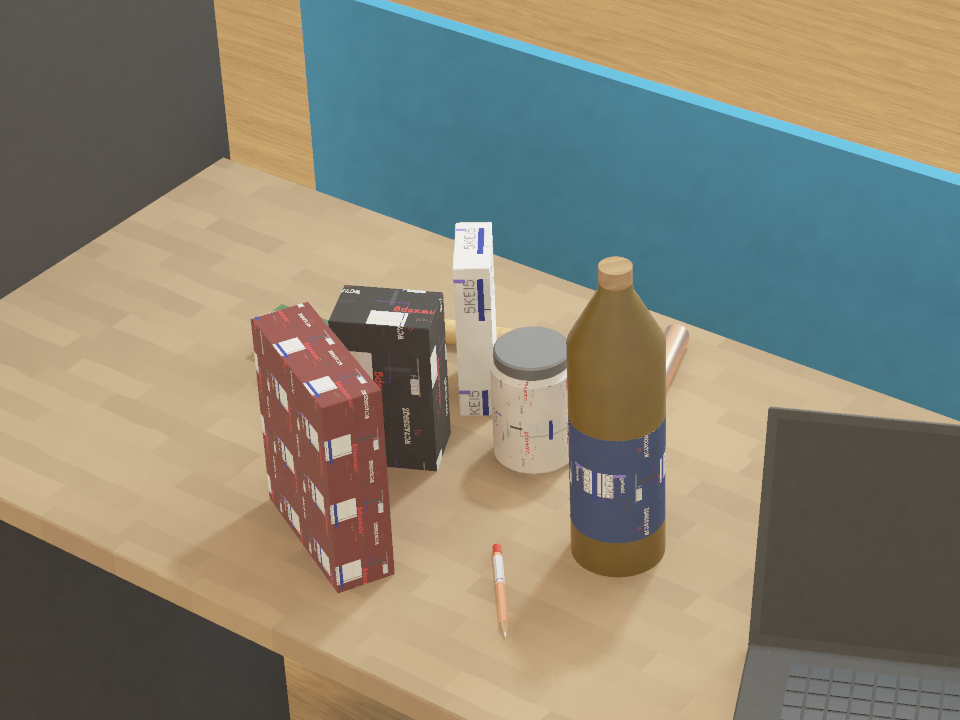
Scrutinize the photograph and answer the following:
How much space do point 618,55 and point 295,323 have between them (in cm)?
297.7

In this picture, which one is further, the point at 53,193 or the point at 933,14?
the point at 933,14

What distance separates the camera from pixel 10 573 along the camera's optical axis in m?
2.954

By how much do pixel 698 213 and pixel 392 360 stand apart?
22.12 inches

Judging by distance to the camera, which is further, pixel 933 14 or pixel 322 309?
pixel 933 14

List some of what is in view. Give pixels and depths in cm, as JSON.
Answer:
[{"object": "jar", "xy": [530, 400], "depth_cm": 243.7}]

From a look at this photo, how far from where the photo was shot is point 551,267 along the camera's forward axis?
10.001 feet

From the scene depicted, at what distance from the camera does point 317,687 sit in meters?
3.671

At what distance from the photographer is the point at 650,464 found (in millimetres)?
2299

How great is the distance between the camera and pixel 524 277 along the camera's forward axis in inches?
109.82

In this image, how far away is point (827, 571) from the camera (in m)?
2.238

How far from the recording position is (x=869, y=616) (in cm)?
223.3

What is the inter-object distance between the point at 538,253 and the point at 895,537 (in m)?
0.921

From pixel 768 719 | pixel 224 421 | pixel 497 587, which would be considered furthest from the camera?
pixel 224 421

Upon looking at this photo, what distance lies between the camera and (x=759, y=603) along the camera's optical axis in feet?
7.391

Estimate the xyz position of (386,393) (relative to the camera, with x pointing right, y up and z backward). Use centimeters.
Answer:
(-9.0, -3.2, -246.2)

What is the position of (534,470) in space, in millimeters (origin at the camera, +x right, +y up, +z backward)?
(53, -107, -2484)

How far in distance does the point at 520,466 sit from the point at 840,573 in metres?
0.380
